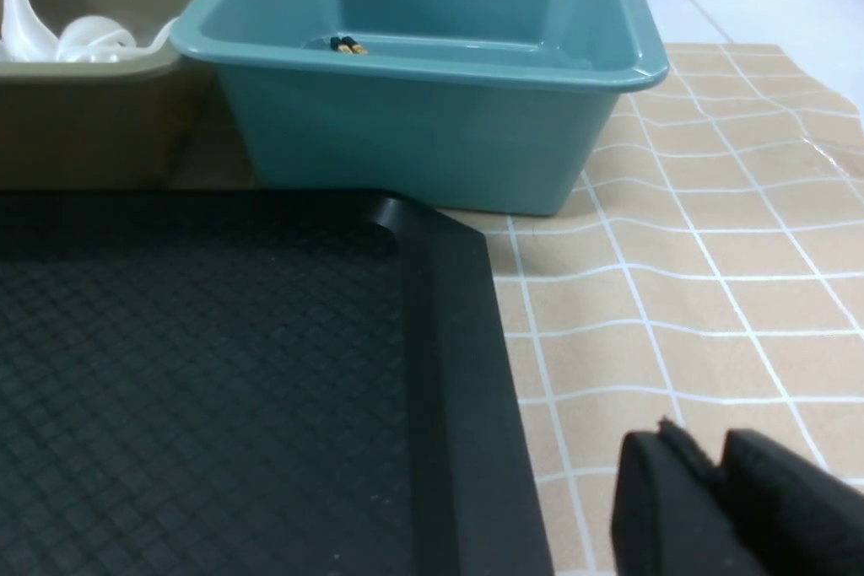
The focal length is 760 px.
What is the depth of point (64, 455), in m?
0.288
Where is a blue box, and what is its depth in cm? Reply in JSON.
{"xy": [454, 119], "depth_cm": 37.0}
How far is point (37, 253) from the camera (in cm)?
38.6
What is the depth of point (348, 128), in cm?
38.1
